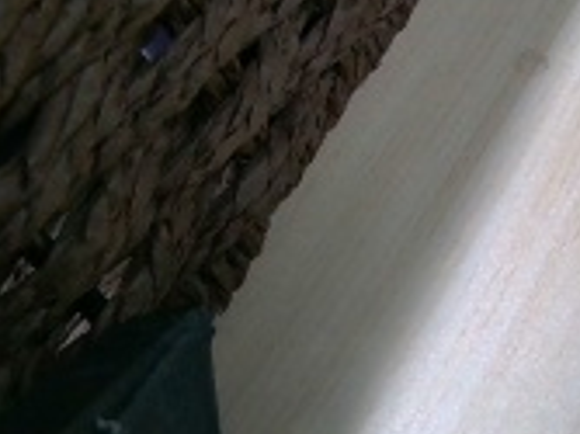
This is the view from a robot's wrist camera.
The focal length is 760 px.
The distance between the camera and pixel 67,293 comes out to 3.4 inches.
The distance between the camera and pixel 453,64 comes out to 5.4 inches.
The distance between the camera and pixel 290,303 comes out to 4.5 inches.
